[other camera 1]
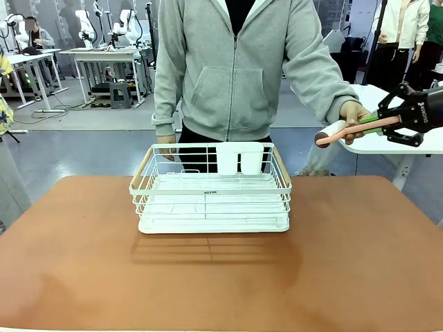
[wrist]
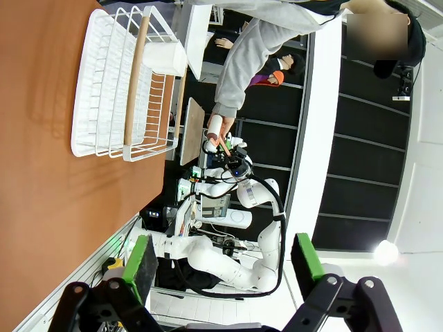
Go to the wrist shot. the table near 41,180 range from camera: 1.2 ft
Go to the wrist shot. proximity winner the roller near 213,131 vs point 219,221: the roller near 213,131
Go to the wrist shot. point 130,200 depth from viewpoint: 2.7 ft
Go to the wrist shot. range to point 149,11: 1.3 ft
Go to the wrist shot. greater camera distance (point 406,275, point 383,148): point 383,148
